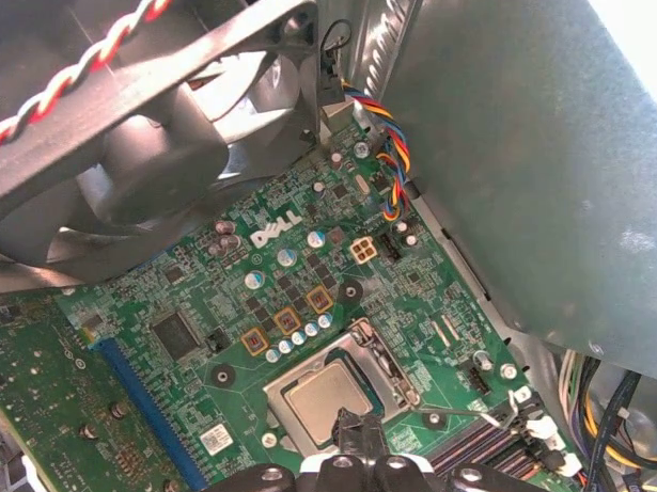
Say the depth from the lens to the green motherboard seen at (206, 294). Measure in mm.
210 millimeters
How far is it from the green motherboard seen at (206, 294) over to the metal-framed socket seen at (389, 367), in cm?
10 centimeters
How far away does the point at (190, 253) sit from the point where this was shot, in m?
0.21 meters
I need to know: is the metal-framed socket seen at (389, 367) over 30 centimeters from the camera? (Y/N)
N
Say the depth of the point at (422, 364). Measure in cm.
21 centimeters
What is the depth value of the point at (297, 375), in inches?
8 inches
